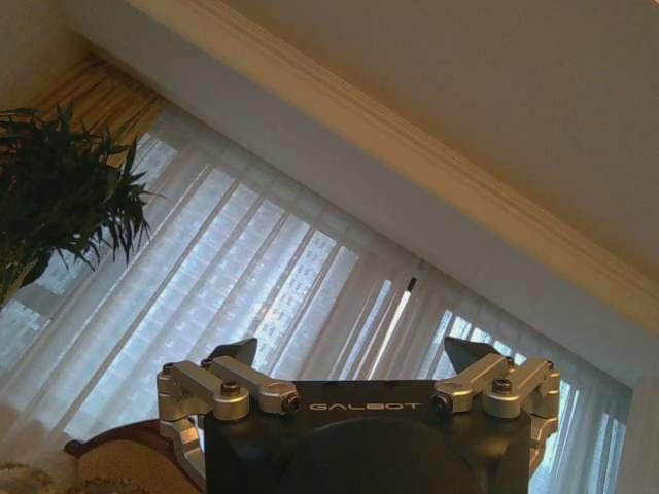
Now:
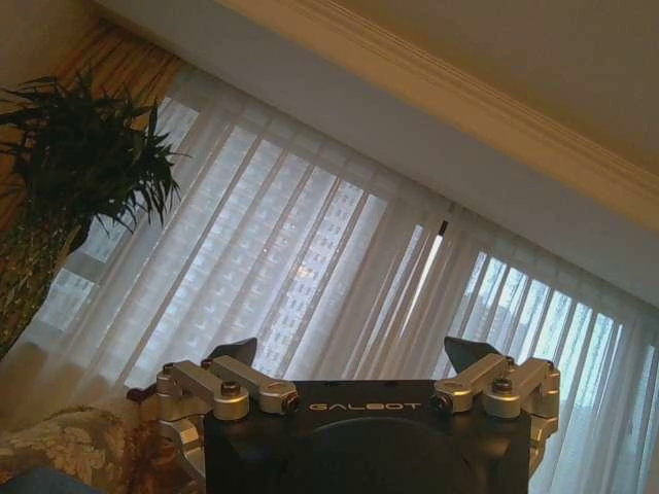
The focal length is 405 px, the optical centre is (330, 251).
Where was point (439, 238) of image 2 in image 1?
[407, 294]
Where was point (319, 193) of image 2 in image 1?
[293, 239]
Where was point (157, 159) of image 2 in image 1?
[129, 196]
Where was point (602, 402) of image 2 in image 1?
[560, 469]
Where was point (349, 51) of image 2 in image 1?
[332, 112]
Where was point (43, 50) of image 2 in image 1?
[25, 78]
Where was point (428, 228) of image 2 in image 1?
[397, 284]
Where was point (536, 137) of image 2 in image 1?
[503, 207]
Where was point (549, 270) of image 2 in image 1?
[511, 332]
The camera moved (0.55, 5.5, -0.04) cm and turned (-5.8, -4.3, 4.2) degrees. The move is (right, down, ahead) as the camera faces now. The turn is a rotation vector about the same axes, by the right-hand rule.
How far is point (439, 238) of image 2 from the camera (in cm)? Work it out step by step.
Same point in image 1: (407, 294)
Lens distortion: small
With the camera's turn undone = (407, 294) rotated by (5.8, 4.3, -4.2) degrees = (440, 246)
Parallax in y = 246 − 238 = 8 px, too small to triangulate
Estimated depth ≈ 260.7 cm
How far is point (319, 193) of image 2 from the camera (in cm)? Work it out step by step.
Same point in image 1: (293, 239)
Lens distortion: small
With the camera's turn undone = (293, 239) rotated by (5.8, 4.3, -4.2) degrees = (321, 200)
Parallax in y = 200 − 193 = 7 px, too small to triangulate
Estimated depth ≈ 251.0 cm
